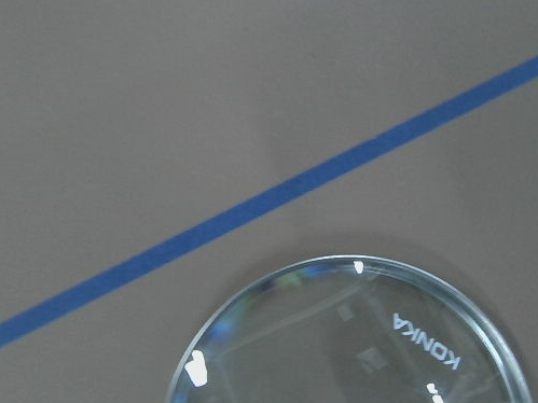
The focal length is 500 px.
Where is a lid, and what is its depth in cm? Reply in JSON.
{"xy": [348, 348], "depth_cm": 24.5}
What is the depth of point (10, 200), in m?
0.240
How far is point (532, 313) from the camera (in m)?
0.252
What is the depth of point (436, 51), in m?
0.262
